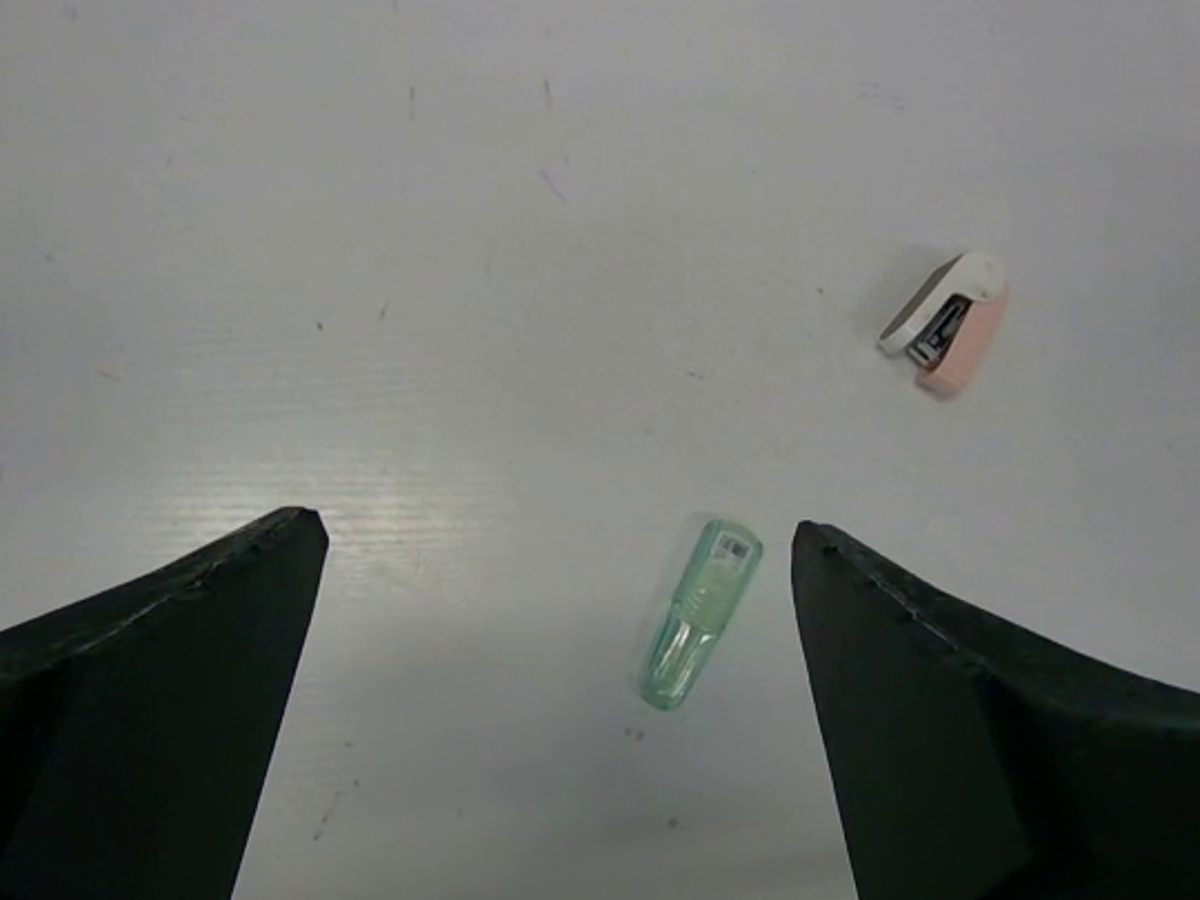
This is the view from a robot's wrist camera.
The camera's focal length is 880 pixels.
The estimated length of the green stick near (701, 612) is 8.6 centimeters.
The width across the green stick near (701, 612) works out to 2.5 centimeters.
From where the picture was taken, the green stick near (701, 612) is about 37.1 centimeters away.
